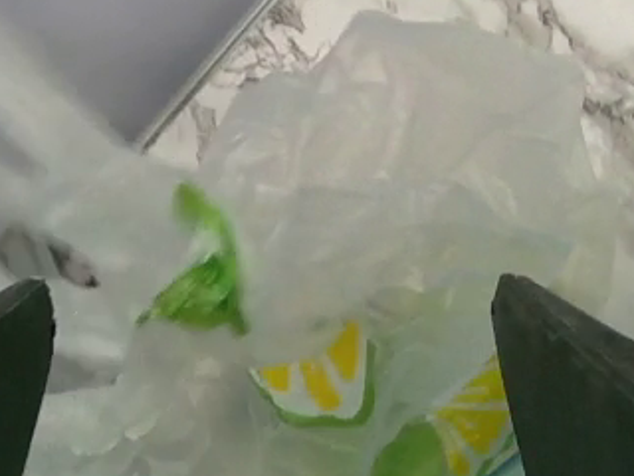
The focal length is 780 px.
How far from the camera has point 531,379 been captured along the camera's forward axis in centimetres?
12.7

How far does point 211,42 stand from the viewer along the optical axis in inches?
23.62

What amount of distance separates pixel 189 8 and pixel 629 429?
536 millimetres

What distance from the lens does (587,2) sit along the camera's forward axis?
1.315 ft

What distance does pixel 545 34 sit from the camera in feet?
1.34

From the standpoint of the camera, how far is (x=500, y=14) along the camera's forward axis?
1.408 feet

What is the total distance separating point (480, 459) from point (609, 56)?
0.693 ft

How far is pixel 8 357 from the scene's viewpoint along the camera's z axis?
12.5 cm

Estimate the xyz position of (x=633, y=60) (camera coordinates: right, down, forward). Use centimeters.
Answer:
(15.5, -8.7, 37.8)

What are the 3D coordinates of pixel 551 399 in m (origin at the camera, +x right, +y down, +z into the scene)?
(0.035, 0.024, 0.117)

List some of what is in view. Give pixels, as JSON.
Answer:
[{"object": "bag", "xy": [399, 169]}, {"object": "fruits", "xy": [331, 377]}]

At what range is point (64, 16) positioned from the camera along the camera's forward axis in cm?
52.9

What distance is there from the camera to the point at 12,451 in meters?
0.13
